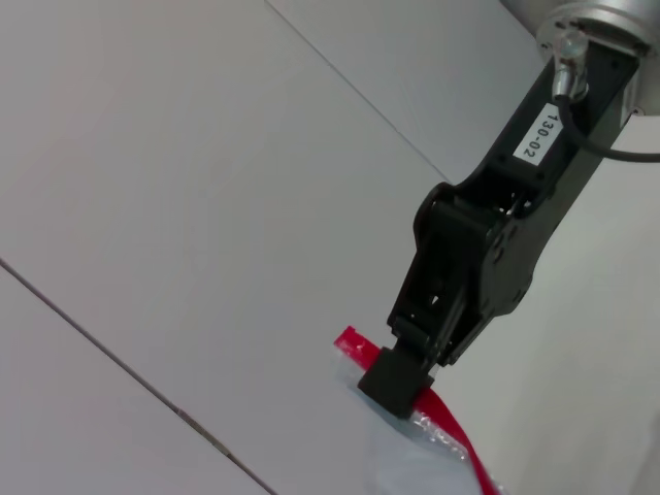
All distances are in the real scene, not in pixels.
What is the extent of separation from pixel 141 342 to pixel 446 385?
0.255 meters

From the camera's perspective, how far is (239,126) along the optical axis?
0.532 meters

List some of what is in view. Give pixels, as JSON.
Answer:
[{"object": "zipper", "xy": [454, 427]}, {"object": "bag", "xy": [413, 465]}]

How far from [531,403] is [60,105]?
0.390m

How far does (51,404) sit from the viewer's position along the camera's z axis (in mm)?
375

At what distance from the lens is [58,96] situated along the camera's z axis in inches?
17.92

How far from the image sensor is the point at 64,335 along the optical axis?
1.292 feet

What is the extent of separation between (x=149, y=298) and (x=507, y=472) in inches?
10.29

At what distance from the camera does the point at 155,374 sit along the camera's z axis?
413 mm

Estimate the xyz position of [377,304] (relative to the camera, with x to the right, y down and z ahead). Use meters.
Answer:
(0.047, 0.046, 0.532)

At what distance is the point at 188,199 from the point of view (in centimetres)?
47.7

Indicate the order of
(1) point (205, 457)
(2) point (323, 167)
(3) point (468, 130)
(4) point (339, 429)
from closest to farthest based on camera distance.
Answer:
(1) point (205, 457), (4) point (339, 429), (2) point (323, 167), (3) point (468, 130)

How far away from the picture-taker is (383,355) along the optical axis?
0.748 ft

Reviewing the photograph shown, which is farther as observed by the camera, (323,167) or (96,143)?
(323,167)

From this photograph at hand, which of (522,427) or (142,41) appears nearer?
(522,427)

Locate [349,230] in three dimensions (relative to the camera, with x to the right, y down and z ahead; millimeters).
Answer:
(23, -17, 548)

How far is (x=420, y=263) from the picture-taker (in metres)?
0.208

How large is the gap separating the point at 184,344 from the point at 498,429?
0.736 ft
